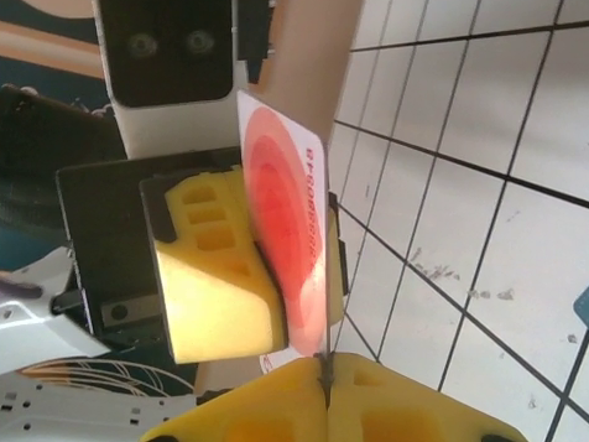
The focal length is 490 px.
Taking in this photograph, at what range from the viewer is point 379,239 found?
1.643 ft

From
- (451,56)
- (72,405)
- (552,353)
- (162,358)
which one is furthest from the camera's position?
(162,358)

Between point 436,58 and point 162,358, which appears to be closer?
point 436,58

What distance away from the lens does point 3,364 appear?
0.340 meters

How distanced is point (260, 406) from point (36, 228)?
8.40 inches

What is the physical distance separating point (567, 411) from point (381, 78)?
40.9cm

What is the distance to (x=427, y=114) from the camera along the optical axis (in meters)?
0.442

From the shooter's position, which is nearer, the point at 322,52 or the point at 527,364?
the point at 527,364

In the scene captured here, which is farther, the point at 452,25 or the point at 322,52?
the point at 322,52

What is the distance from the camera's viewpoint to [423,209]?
42.2cm

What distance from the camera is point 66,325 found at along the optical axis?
304 mm

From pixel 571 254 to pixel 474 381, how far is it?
0.113 m

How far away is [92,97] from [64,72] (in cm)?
4.6

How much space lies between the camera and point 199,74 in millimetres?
166

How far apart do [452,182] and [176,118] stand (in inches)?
10.69

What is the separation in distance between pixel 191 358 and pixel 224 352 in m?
0.010

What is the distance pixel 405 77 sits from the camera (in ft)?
1.633

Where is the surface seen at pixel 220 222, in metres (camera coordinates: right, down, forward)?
(-0.020, 0.000, 0.134)

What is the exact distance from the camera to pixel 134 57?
15.8 centimetres

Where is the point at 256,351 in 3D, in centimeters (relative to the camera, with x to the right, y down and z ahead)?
(-0.9, 3.1, 11.8)

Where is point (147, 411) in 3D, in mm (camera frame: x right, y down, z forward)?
(-139, 181, 477)

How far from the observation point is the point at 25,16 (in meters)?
0.643

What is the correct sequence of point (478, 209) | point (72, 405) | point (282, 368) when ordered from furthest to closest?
point (72, 405), point (478, 209), point (282, 368)
